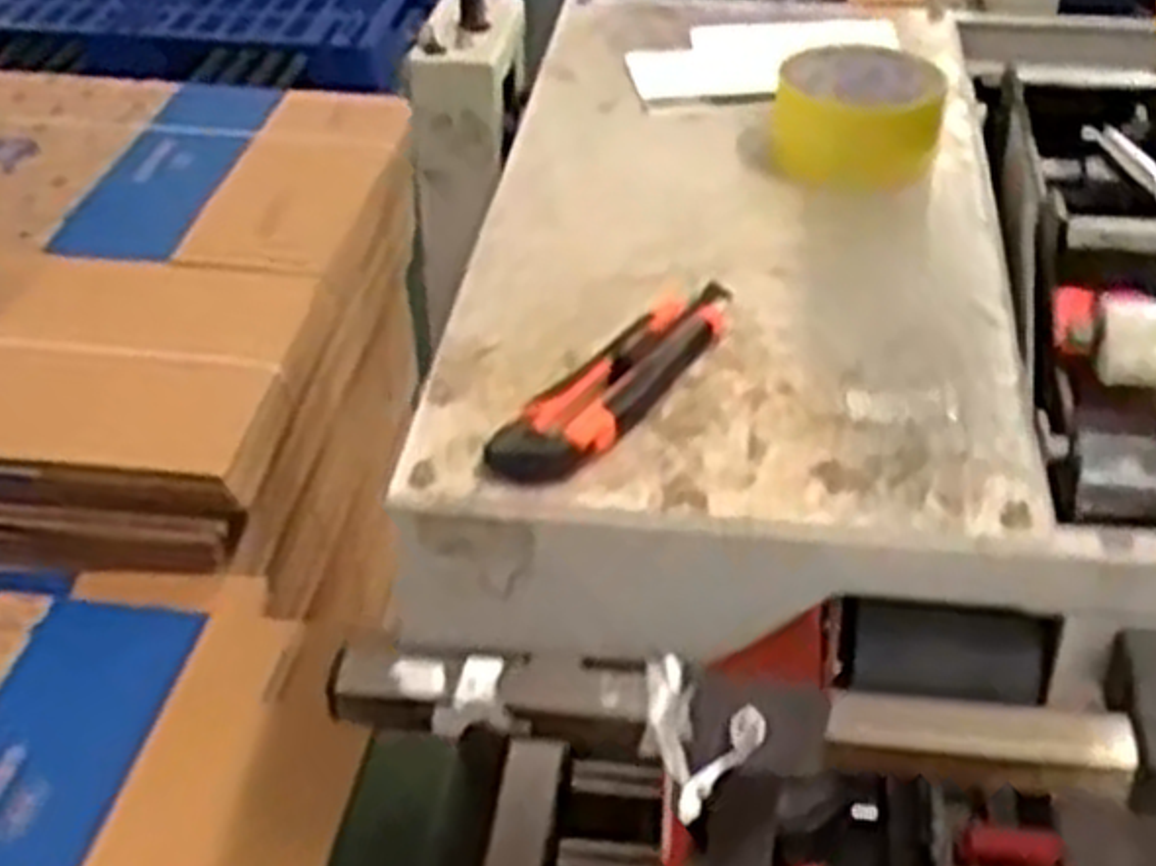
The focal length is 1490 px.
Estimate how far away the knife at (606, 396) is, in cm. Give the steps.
Edges: (492, 477), (731, 294)
Physical size across the view ≈ 13.3 cm
Size in pixels = √((731 - 492)² + (477 - 294)²) = 301 px
Depth = focal length × physical size / size in pixels = 1490 × 13.3 / 301 = 65.8 cm
